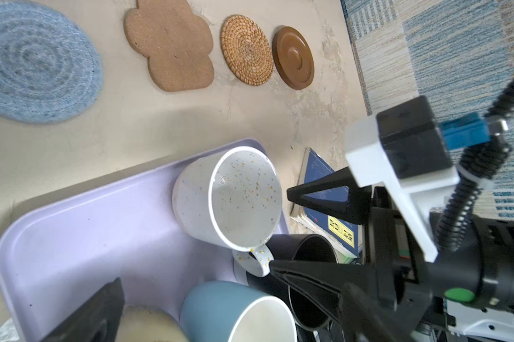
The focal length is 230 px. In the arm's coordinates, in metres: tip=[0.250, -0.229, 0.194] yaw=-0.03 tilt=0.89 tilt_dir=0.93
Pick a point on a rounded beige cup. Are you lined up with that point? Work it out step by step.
Rounded beige cup: pixel (151, 339)
Spot straight below the gripper: (125, 252)
Error right in the picture: about 0.003 m
Error up in the picture: about -0.046 m
Picture right, in the arm's axes = (cos(yaw), sin(yaw)) = (cos(-0.03), sin(-0.03)) = (1.000, -0.030)
Picture up, in the arm's axes = (-sin(yaw), cos(yaw)) = (0.030, 1.000)
Move = error right * picture right + error up * picture up = 0.003 * (1.000, -0.030) + (-0.046) * (0.030, 1.000) = (0.002, -0.046) m
Goal = tip + move = (0.250, -0.229) + (0.002, -0.046) = (0.252, -0.275) m
Distance to move = sqrt(0.002^2 + (-0.046)^2) = 0.046 m
Lined up (within 0.02 m)? 0.046 >= 0.02, so no
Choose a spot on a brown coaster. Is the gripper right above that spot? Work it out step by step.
Brown coaster: pixel (168, 33)
Spot straight below the gripper: (125, 252)
Error right in the picture: about 0.026 m
Error up in the picture: about 0.241 m
Picture right, in the arm's axes = (cos(yaw), sin(yaw)) = (cos(-0.03), sin(-0.03)) = (1.000, -0.030)
Picture up, in the arm's axes = (-sin(yaw), cos(yaw)) = (0.030, 1.000)
Move = error right * picture right + error up * picture up = 0.026 * (1.000, -0.030) + 0.241 * (0.030, 1.000) = (0.033, 0.240) m
Goal = tip + move = (0.250, -0.229) + (0.033, 0.240) = (0.283, 0.011) m
Distance to move = sqrt(0.033^2 + 0.240^2) = 0.242 m
Lined up (within 0.02 m)? 0.242 >= 0.02, so no
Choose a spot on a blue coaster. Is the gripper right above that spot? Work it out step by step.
Blue coaster: pixel (21, 60)
Spot straight below the gripper: (125, 252)
Error right in the picture: about -0.101 m
Error up in the picture: about 0.158 m
Picture right, in the arm's axes = (cos(yaw), sin(yaw)) = (cos(-0.03), sin(-0.03)) = (1.000, -0.030)
Picture up, in the arm's axes = (-sin(yaw), cos(yaw)) = (0.030, 1.000)
Move = error right * picture right + error up * picture up = -0.101 * (1.000, -0.030) + 0.158 * (0.030, 1.000) = (-0.096, 0.161) m
Goal = tip + move = (0.250, -0.229) + (-0.096, 0.161) = (0.154, -0.068) m
Distance to move = sqrt((-0.096)^2 + 0.161^2) = 0.187 m
Lined up (within 0.02 m)? 0.187 >= 0.02, so no
